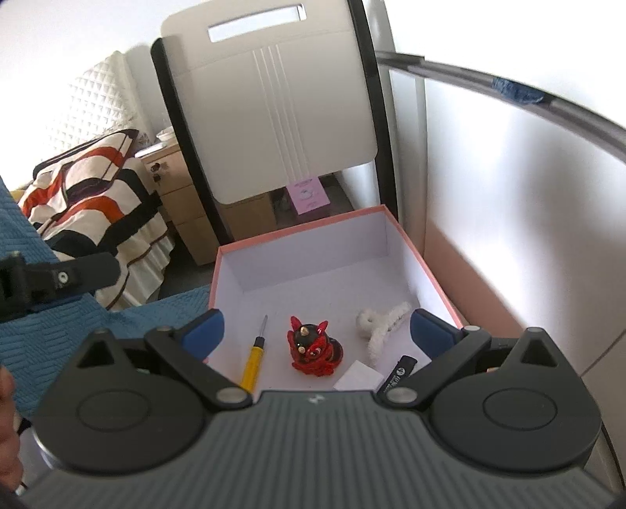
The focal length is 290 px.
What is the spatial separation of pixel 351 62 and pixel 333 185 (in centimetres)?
110.7

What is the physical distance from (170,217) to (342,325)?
95.9cm

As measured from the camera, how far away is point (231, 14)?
326 millimetres

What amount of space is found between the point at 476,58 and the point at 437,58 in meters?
0.075

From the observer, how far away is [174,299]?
570 mm

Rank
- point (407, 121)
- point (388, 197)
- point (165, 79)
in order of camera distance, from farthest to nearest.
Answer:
point (388, 197)
point (407, 121)
point (165, 79)

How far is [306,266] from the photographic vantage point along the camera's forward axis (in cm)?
53.9

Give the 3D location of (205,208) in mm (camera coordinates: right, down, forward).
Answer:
(-189, -53, 461)

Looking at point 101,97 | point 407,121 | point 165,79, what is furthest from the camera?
point 101,97

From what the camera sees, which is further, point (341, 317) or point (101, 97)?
point (101, 97)

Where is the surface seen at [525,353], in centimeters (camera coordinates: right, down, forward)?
(6.2, 3.4, 6.6)

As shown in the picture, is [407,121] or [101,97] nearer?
[407,121]

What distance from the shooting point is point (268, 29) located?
0.353 m

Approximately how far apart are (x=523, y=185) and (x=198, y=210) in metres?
1.086

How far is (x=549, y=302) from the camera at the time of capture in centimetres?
22.4

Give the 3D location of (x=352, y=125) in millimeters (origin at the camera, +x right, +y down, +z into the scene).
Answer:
(58, -193, 462)

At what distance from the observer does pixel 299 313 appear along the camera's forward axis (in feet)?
1.587

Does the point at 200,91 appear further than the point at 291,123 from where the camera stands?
No

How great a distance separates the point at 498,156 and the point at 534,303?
0.541 feet

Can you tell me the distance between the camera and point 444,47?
26.7 centimetres

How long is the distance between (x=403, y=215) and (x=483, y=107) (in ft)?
1.063

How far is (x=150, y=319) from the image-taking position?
0.535 m

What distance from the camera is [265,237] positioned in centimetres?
49.5
